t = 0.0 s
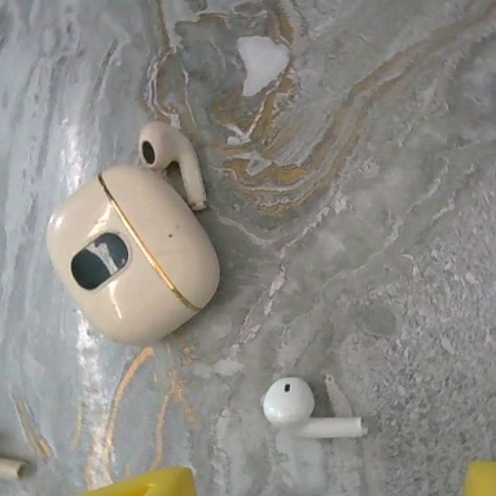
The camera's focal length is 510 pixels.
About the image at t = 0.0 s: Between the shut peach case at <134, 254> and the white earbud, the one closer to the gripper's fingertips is the white earbud.
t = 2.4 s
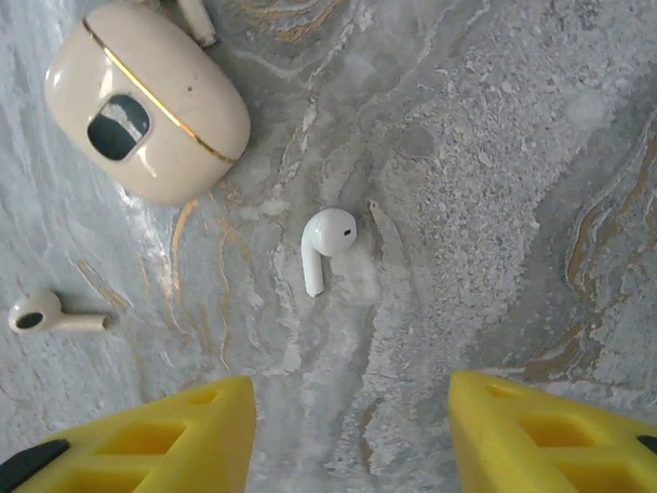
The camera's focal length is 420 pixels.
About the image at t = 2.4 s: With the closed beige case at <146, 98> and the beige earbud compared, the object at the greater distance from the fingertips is the beige earbud.
